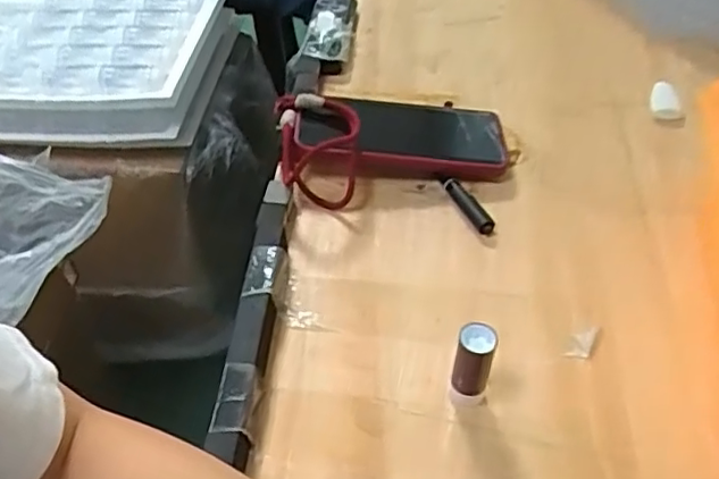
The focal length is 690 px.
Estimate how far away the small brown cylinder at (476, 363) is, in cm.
39.5
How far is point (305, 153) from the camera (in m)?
0.515
